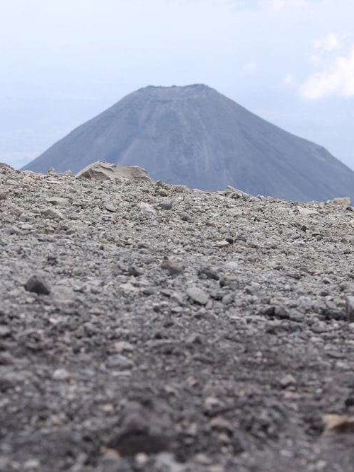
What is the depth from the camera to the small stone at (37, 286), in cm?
692.6
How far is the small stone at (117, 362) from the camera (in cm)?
549.6
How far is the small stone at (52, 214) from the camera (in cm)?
1079.7
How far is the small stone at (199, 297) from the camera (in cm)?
751.2
